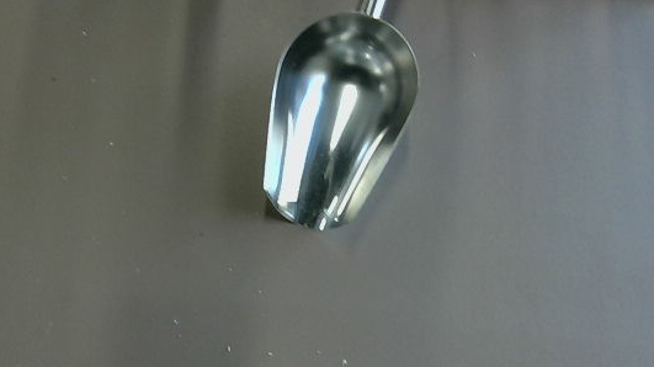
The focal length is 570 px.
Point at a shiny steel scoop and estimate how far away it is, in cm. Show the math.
Location: (344, 97)
Endpoints: (289, 47), (413, 101)
Size in pixels = √((413 − 289)² + (101 − 47)²) = 135 px
True size ≈ 9.3 cm
Distance = focal length × true size / size in pixels = 570 × 9.3 / 135 = 39.3 cm
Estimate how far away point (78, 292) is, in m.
0.407
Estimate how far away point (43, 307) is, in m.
0.406
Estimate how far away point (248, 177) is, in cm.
41.7
